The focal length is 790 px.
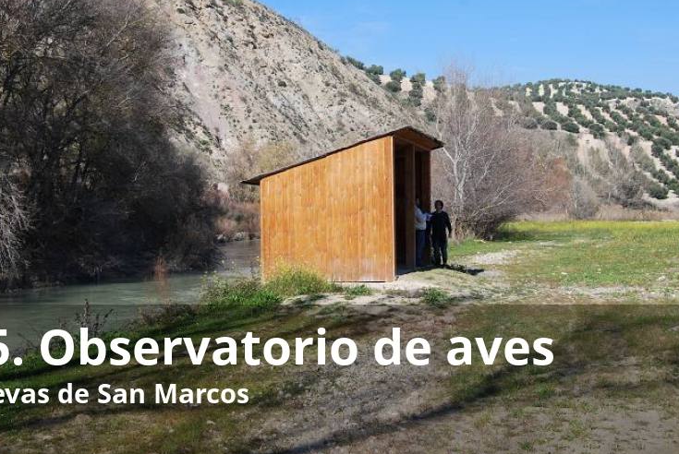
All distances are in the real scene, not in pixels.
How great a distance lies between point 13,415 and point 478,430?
15.8 feet

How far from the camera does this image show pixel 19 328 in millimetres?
17286

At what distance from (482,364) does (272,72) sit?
66.4 m

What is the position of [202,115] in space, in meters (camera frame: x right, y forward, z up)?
(-11.07, 63.60, 9.02)

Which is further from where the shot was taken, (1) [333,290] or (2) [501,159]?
(2) [501,159]

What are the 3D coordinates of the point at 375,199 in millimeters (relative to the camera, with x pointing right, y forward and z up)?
(798, 17466, 605)

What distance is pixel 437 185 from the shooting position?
116 feet

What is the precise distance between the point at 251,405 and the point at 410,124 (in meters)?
72.1

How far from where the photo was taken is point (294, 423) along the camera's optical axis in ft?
25.3

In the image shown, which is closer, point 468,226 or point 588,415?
point 588,415

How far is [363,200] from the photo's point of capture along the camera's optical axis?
17558 millimetres

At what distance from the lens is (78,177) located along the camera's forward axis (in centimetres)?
3221

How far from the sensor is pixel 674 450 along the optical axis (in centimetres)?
644

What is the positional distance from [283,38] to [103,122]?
170ft

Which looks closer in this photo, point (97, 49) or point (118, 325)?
point (118, 325)

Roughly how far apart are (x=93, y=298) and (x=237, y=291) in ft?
27.5

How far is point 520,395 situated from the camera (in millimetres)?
8395

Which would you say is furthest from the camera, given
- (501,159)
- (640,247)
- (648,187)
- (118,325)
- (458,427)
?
(648,187)

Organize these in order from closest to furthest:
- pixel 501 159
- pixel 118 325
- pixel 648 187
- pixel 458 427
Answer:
pixel 458 427
pixel 118 325
pixel 501 159
pixel 648 187

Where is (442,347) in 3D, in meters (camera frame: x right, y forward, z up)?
(1.42, 10.97, -1.67)

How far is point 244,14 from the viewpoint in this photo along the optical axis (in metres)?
78.9

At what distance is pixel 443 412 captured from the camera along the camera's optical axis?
25.9ft

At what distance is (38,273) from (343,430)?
2179 centimetres
